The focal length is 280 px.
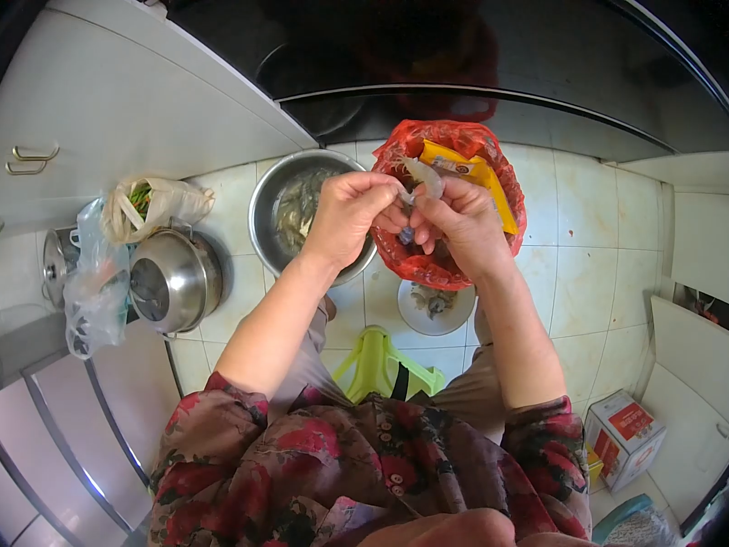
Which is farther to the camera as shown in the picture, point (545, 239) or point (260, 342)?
point (545, 239)

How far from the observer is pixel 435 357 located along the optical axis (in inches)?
30.79

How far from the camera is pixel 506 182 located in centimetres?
42.6

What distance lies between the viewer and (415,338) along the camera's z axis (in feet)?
2.560

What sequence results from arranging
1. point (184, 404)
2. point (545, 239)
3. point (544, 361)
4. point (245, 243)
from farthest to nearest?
point (245, 243)
point (545, 239)
point (544, 361)
point (184, 404)

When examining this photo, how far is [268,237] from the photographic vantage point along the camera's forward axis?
2.278ft

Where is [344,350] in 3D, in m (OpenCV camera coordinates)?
(-0.056, 0.220, 0.784)

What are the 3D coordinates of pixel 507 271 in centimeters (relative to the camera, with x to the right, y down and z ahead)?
(14.0, -0.3, 25.0)

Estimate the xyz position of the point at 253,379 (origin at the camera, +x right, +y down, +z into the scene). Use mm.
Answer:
(-128, 123, 292)

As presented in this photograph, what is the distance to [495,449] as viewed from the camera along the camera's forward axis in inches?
8.83

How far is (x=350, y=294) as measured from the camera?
77.1 centimetres

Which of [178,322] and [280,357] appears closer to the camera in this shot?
[280,357]

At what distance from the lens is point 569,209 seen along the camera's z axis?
0.668 metres

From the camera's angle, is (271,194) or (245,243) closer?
(271,194)

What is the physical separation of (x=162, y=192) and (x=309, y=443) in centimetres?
65.3

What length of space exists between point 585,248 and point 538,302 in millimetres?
245

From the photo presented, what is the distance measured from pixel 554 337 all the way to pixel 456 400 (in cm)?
55.1

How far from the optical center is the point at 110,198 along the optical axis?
0.482 metres

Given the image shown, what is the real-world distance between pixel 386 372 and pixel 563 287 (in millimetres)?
599

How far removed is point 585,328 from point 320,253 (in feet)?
3.063

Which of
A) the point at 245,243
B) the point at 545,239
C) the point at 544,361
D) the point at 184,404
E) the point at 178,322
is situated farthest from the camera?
the point at 245,243

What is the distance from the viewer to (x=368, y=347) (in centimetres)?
70.5

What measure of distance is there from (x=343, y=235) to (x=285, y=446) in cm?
21.2
